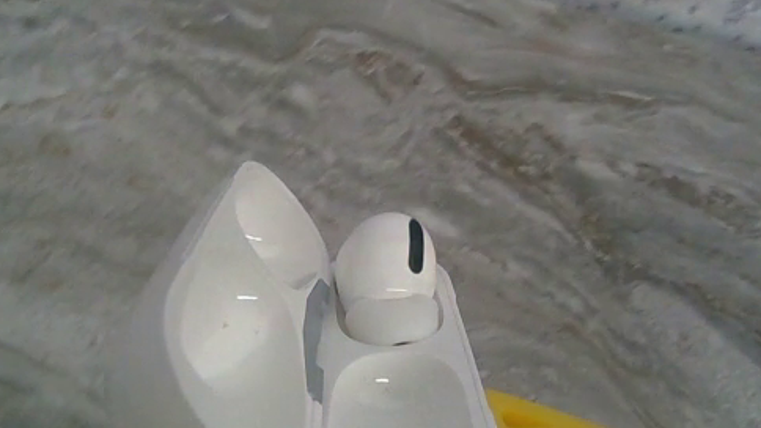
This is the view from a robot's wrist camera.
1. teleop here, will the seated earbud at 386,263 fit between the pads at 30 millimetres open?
Yes
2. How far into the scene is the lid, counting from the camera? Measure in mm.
57 millimetres
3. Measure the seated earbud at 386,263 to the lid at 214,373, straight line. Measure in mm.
30 millimetres
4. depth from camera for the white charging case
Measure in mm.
58 millimetres
